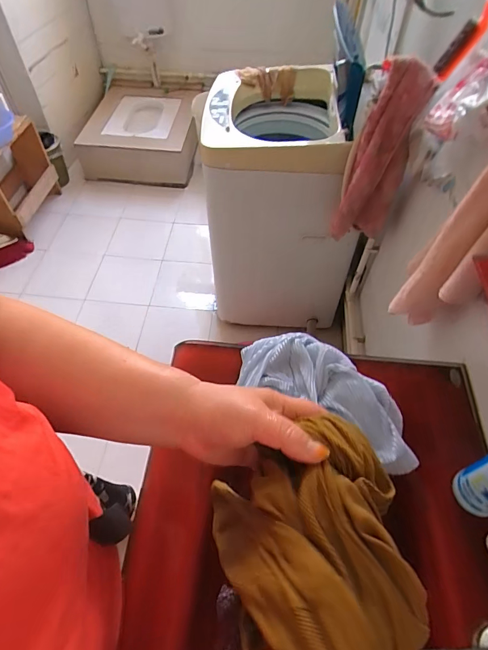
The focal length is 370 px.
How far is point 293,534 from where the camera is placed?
0.249m

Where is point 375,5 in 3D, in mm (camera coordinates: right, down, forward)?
(462, -1120, 1313)

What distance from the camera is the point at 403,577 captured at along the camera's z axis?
228mm

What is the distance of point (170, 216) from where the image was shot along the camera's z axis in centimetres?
211.4

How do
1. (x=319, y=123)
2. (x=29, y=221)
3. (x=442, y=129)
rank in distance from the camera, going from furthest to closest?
1. (x=29, y=221)
2. (x=319, y=123)
3. (x=442, y=129)

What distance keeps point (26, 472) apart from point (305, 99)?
130.3 centimetres

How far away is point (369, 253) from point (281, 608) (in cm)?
110.1

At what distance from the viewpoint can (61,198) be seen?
2.302m

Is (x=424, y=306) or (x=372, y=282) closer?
(x=424, y=306)

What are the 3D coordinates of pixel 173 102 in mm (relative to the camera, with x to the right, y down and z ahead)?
(-420, -1335, 2247)

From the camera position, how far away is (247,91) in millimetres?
1171

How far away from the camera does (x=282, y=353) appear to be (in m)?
0.614

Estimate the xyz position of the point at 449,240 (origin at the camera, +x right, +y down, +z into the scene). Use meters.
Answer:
(0.312, -0.128, 0.571)

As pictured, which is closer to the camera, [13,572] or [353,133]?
[13,572]

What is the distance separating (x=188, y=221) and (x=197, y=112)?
2.129 feet

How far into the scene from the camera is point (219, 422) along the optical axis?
29.6cm

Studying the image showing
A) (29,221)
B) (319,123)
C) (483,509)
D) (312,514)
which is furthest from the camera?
(29,221)

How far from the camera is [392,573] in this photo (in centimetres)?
23.0

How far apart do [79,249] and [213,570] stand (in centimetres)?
180.4

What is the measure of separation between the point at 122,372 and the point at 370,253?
1032 millimetres

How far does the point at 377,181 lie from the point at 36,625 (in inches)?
37.14

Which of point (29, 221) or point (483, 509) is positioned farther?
point (29, 221)

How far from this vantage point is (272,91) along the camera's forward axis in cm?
116.7
